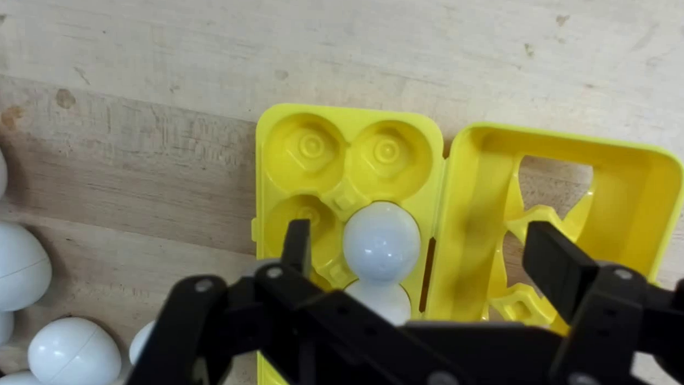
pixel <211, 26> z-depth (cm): 23.0
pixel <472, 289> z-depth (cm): 25.8
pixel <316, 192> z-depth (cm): 23.1
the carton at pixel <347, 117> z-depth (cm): 21.3
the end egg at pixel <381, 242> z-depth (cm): 21.2
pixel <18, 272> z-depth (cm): 25.6
